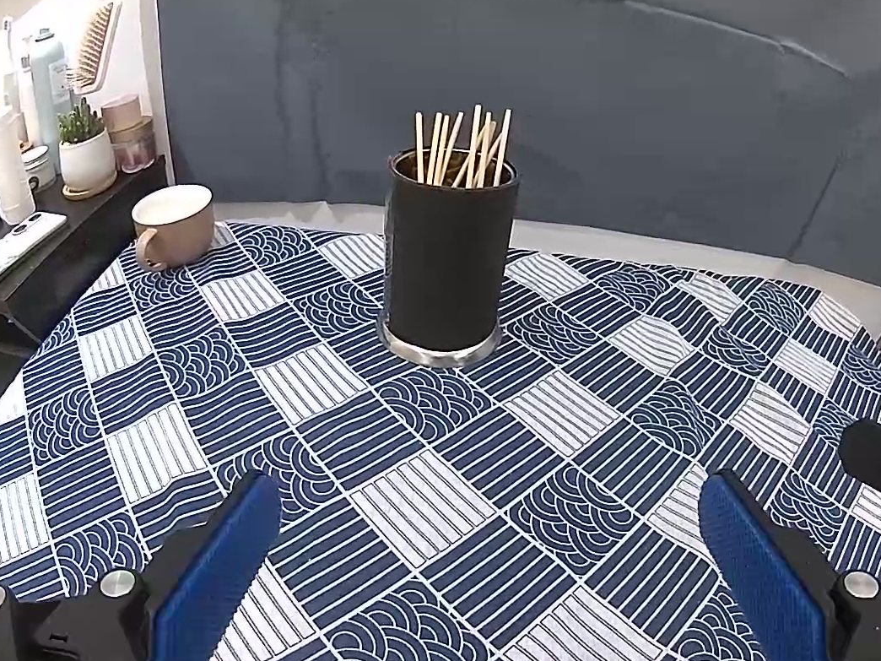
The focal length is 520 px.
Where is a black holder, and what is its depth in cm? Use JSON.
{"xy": [449, 261], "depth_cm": 39.9}
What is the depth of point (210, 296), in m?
0.485
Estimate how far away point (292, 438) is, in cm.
37.0
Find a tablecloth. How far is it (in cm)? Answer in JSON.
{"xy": [405, 539], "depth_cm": 31.9}
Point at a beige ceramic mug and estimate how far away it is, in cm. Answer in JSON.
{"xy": [175, 224], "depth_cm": 47.6}
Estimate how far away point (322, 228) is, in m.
0.689
